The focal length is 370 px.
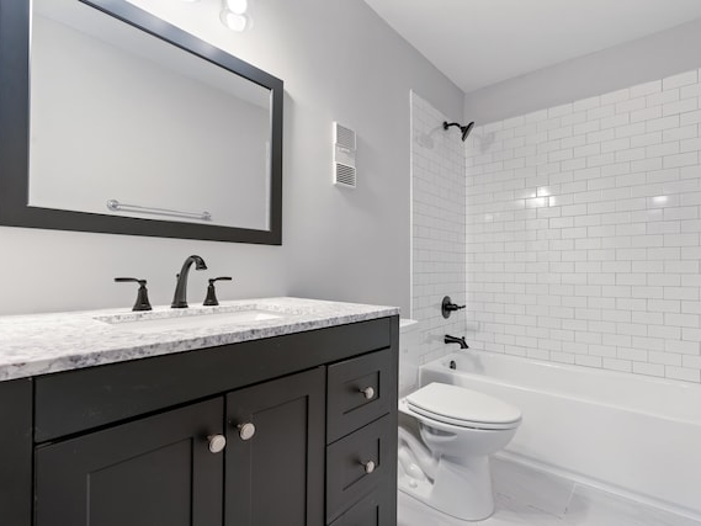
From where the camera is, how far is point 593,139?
253 cm

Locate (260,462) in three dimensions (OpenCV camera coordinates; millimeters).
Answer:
(-197, 439, 815)

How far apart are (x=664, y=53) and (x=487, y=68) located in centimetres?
107

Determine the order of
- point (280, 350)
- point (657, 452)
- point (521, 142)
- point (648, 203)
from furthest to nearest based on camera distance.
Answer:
point (521, 142), point (648, 203), point (657, 452), point (280, 350)

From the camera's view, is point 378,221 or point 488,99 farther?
point 488,99

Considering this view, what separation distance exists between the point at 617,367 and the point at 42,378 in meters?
2.95

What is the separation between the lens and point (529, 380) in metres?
2.68

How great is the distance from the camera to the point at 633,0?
2019 mm

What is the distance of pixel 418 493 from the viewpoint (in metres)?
1.84

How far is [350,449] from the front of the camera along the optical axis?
1.05 meters

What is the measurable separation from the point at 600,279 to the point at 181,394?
8.88 ft

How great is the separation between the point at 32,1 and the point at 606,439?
111 inches

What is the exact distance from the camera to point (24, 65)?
0.98 metres

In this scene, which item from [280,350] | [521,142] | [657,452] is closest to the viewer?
[280,350]

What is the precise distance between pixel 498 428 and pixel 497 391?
2.27 ft

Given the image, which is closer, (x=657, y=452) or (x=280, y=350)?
(x=280, y=350)

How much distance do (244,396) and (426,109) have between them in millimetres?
2399

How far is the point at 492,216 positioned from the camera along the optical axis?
2.96m

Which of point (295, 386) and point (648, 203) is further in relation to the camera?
point (648, 203)

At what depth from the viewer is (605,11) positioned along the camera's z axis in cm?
211

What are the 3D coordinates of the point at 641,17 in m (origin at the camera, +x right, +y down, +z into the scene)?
(1.74, -1.47, 2.16)

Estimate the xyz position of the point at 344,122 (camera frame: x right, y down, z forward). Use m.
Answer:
(-0.03, -0.74, 1.93)

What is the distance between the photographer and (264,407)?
82 cm
